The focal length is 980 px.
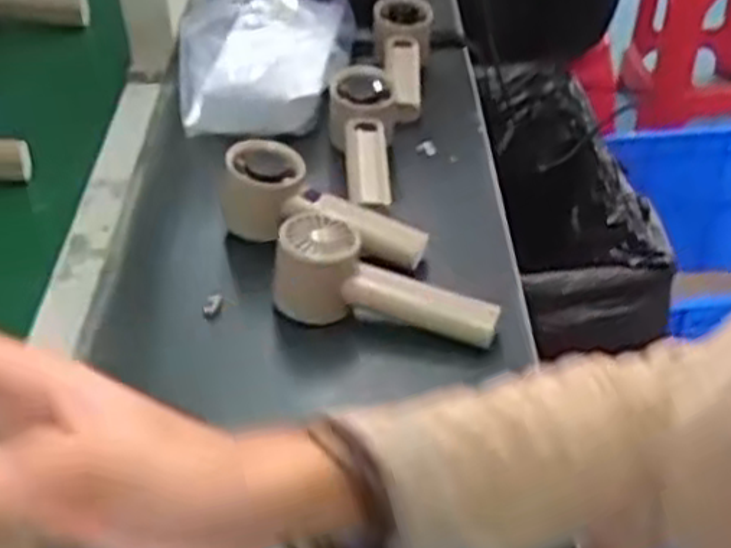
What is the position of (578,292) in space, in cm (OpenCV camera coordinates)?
(21.1, 1.8, 95.7)

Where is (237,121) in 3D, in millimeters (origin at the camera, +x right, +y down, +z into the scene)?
(-111, -132, 879)

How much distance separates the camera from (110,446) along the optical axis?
29.4 centimetres

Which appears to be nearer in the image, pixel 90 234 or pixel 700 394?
pixel 700 394

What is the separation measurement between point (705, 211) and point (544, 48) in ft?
1.389

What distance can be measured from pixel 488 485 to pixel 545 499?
0.101ft

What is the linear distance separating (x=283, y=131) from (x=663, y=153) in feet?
3.318

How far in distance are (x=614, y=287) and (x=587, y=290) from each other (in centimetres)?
2.9

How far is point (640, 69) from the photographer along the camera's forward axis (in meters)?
2.539

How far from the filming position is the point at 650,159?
1685mm

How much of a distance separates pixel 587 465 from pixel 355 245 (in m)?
0.285

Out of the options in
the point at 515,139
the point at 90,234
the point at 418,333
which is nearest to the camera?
the point at 418,333

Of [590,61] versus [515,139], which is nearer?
[515,139]

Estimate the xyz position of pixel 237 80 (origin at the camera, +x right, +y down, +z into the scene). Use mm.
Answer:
(-109, -166, 869)

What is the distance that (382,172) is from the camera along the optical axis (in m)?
0.823

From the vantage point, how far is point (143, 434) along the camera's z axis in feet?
1.027

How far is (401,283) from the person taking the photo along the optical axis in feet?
2.180

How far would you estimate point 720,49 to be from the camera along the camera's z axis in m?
2.362

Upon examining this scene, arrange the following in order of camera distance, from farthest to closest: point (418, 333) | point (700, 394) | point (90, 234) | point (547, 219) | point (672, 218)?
point (672, 218) → point (547, 219) → point (90, 234) → point (418, 333) → point (700, 394)

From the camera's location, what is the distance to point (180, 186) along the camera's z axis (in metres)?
0.811

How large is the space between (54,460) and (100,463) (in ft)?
0.044

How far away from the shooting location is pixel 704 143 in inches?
66.78

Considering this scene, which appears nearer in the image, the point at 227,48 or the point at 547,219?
the point at 227,48
